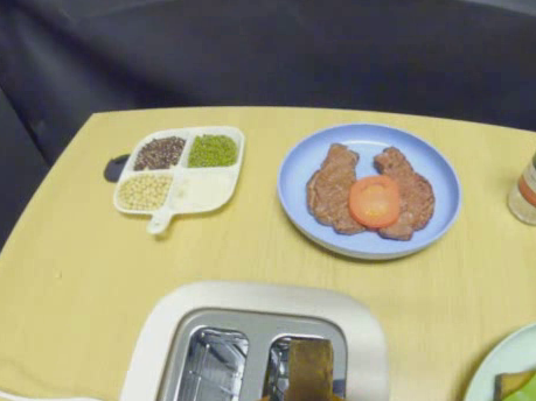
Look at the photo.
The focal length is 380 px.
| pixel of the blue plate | (296, 161) |
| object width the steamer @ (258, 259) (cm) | no steamer in view |
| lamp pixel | not in view |
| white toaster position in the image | (366, 318) |
